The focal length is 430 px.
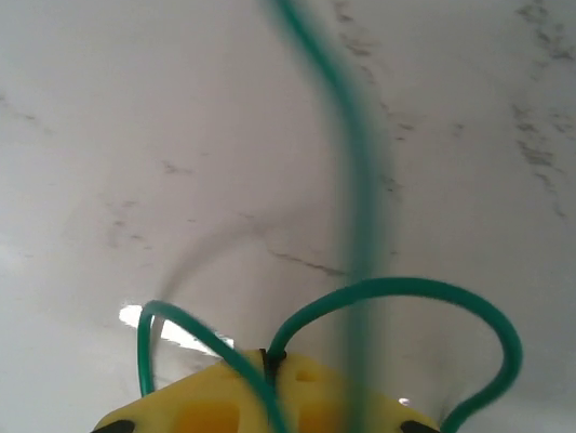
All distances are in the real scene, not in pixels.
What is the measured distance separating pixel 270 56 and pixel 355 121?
0.072 ft

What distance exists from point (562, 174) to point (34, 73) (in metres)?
0.116

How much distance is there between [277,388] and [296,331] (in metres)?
0.023

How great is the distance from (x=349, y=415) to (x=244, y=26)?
7.7cm

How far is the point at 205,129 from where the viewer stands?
0.093m

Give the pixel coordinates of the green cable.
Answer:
(351, 155)

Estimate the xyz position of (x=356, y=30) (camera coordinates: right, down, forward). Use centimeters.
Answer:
(1.3, -3.7, 8.5)

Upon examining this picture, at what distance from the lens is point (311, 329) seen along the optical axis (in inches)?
3.83

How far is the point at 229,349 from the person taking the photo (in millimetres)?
101

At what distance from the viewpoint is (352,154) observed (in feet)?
0.292

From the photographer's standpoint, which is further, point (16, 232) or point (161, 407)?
point (16, 232)

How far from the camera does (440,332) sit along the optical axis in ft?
0.304

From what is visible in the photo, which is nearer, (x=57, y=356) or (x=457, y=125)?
(x=457, y=125)

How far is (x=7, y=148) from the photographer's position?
0.102 meters

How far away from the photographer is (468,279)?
0.090m

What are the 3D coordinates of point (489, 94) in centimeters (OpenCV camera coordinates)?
(3.8, -2.3, 8.3)

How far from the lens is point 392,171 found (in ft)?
0.290
